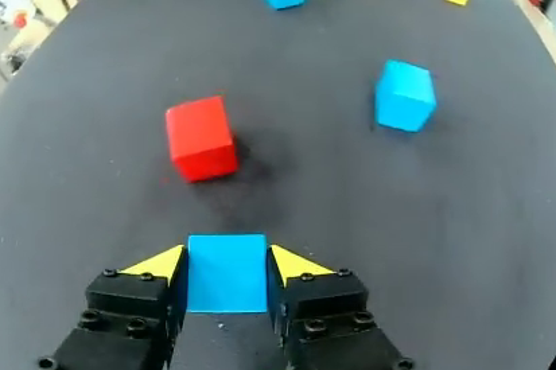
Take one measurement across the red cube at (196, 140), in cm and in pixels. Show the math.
Actual size ≈ 3.1 cm
Endpoints: (169, 147), (232, 133)
Apparent size = √((232 − 169)² + (147 − 133)²) = 65 px
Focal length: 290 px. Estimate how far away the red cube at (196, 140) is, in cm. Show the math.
Depth = focal length × actual size / apparent size = 290 × 3.1 / 65 = 13.8 cm
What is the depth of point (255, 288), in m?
0.092
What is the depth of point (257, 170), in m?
0.157
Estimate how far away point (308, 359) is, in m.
0.048
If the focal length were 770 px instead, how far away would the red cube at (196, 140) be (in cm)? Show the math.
Depth = focal length × actual size / apparent size = 770 × 3.1 / 65 = 36.7 cm
